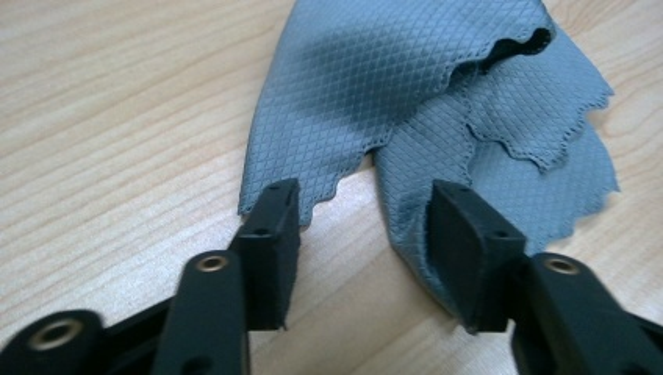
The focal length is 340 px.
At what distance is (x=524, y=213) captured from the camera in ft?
0.329

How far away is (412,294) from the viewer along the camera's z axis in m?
0.104

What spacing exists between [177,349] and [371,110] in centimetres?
8.1

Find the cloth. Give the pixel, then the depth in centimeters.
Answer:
[437,100], 10.8 centimeters

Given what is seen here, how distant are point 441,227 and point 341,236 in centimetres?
3.6

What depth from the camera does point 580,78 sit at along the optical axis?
12.6cm

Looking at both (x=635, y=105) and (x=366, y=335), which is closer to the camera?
(x=366, y=335)

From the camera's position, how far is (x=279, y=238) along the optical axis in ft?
0.233

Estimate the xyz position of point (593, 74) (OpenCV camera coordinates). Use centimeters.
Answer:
(10.2, -4.4, 13.1)

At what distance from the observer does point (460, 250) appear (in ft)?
0.251

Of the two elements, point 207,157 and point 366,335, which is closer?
point 366,335

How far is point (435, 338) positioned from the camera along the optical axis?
0.320 feet

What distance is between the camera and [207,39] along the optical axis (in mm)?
157

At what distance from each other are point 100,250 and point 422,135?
0.108 m

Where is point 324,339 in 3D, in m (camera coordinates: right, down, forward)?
(-0.002, 0.043, 0.097)

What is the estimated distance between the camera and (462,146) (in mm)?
104

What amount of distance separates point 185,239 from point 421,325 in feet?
0.257

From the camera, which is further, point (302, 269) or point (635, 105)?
point (635, 105)
